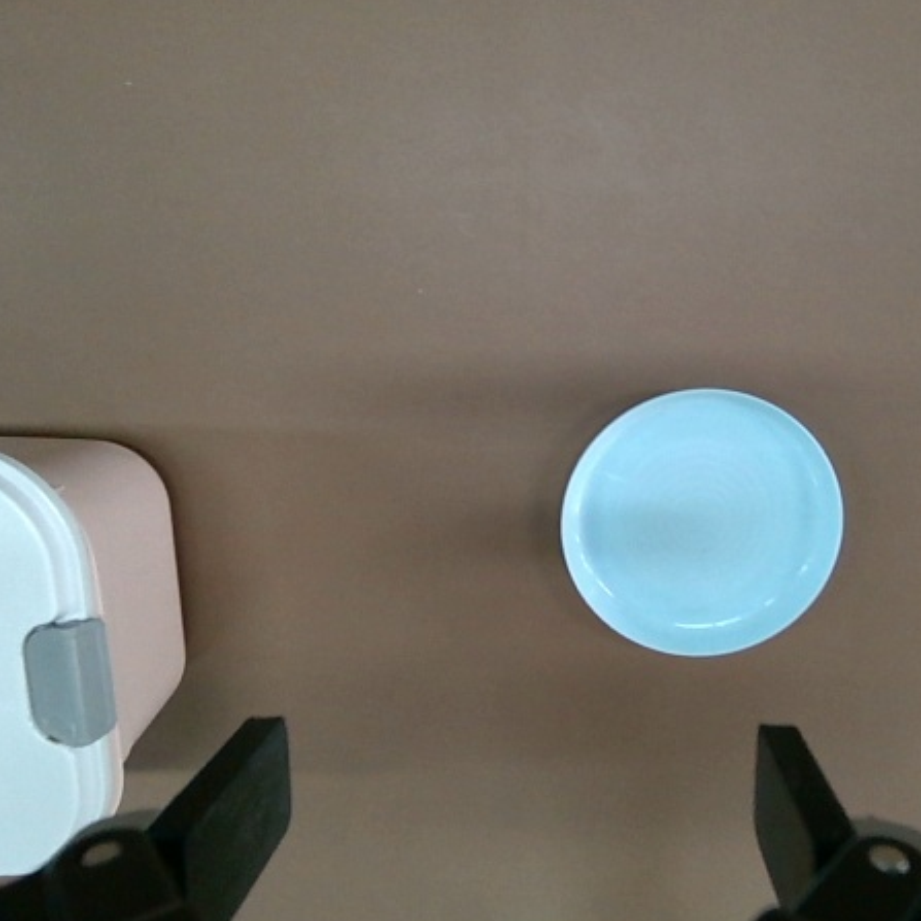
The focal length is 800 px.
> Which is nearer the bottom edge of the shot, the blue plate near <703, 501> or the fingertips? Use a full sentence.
The fingertips are nearer the bottom of the shot than the blue plate near <703, 501>.
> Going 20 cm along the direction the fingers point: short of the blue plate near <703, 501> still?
yes
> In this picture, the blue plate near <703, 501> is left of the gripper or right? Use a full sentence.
Relative to the end effector, the blue plate near <703, 501> falls on the right.
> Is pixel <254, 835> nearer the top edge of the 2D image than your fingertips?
No.
